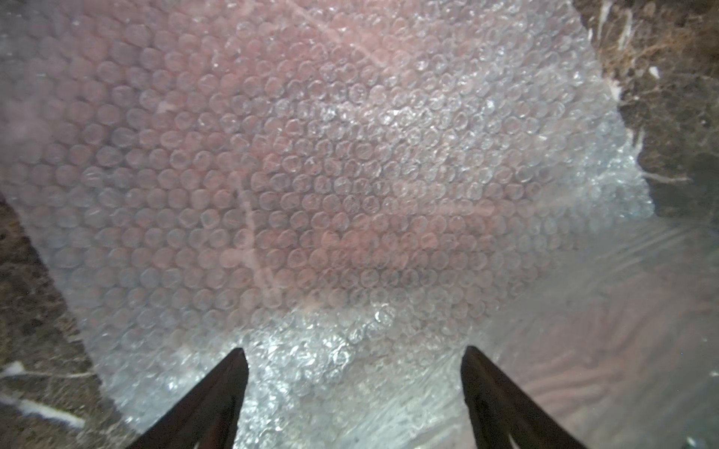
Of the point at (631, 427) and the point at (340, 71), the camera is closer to the point at (340, 71).
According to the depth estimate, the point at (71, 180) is 12.1 centimeters from the camera.
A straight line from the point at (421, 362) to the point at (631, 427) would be 15.0 centimeters long.
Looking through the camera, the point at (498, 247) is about 14.8 centimeters away.
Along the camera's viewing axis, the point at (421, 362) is 14.6 centimeters out.
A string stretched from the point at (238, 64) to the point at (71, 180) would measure 9.6 centimeters.
